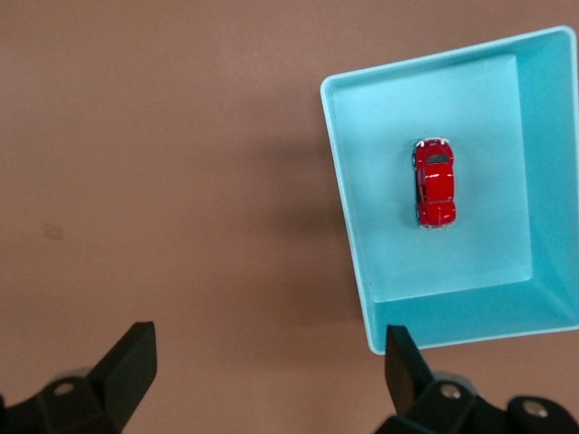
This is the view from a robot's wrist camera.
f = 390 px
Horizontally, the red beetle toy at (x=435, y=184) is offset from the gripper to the right.
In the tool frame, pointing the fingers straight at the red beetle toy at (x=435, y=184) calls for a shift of 17.5 centimeters right and 3.4 centimeters up.
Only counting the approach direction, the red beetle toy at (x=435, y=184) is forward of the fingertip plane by 30.5 centimeters.
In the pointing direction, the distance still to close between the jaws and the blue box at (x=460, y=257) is 34.8 centimeters.
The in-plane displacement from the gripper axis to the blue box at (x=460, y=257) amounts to 22.7 centimeters right and 6.7 centimeters down.
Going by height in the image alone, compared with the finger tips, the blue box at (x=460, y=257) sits higher.
